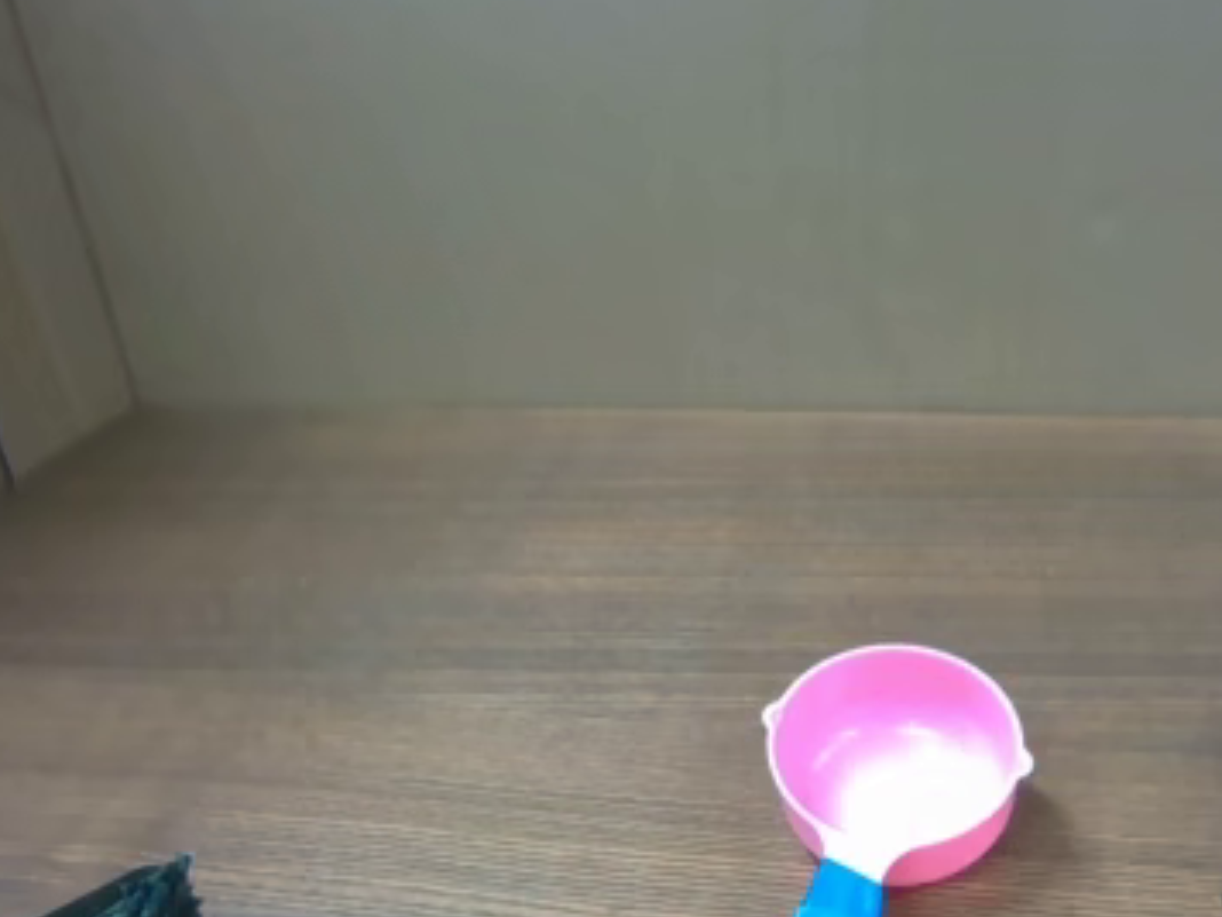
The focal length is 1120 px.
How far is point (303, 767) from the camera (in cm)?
38.0
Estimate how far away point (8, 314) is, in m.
0.597
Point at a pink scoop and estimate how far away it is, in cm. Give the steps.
Location: (901, 760)
Opposite edges: (786, 803), (1016, 721)
Span in pixels = sqrt((1016 - 786)^2 + (803 - 721)^2) = 244 px
True span ≈ 7.2 cm
Depth = focal length * true span / span in pixels = 1120 * 7.2 / 244 = 33.0 cm
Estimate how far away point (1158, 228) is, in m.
0.554
